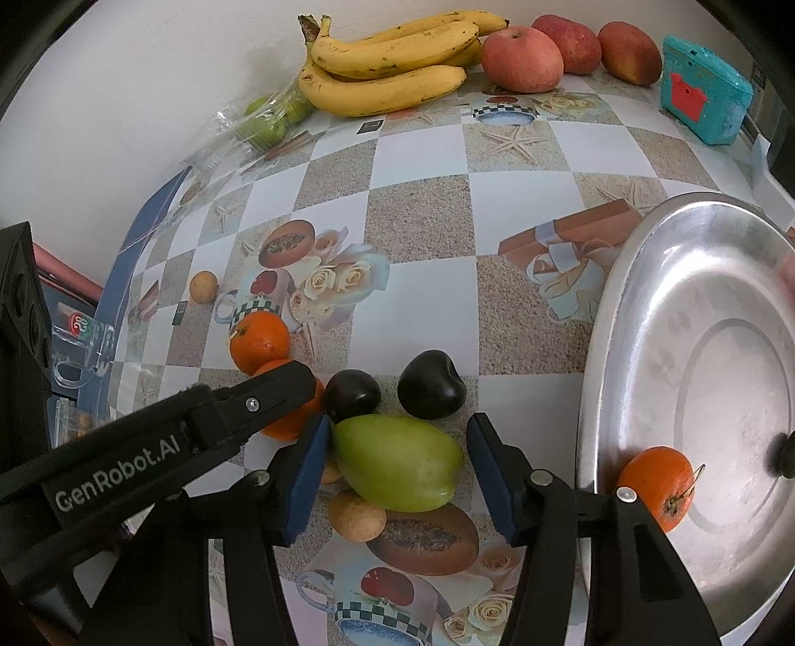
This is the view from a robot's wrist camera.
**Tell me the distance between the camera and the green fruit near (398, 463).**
9.9 cm from the camera.

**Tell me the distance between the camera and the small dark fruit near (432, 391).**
11.8 cm from the camera.

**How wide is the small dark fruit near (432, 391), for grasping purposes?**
Close to 2.7 cm.

